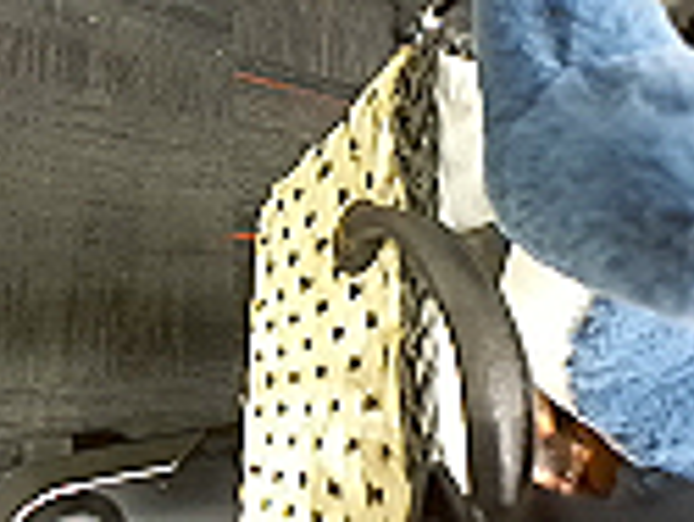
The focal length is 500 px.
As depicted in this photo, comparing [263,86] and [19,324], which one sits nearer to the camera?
[19,324]

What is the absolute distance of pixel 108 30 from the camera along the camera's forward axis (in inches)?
33.82

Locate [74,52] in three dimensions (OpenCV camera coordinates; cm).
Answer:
(-43.4, -33.3, 82.4)

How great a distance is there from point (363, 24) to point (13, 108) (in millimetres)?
744

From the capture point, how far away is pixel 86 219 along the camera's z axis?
78.5cm

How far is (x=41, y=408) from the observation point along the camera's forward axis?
70.9 centimetres

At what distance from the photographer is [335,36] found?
1.120 metres

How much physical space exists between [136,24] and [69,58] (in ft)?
0.438

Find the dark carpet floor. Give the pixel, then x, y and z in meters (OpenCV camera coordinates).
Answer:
(80,208), at (-0.408, -0.080, 0.784)

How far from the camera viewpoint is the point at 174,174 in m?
0.870

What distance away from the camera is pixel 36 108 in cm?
77.9

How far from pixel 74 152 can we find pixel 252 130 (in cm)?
30.7

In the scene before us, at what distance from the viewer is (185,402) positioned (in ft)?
2.653

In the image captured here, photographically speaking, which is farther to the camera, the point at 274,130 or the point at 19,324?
the point at 274,130

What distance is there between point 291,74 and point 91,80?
1.229 ft

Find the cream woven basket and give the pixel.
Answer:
(319, 363)

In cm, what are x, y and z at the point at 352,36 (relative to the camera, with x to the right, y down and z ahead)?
(1.4, -51.2, 114.7)

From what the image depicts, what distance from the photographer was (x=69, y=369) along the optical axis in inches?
28.91
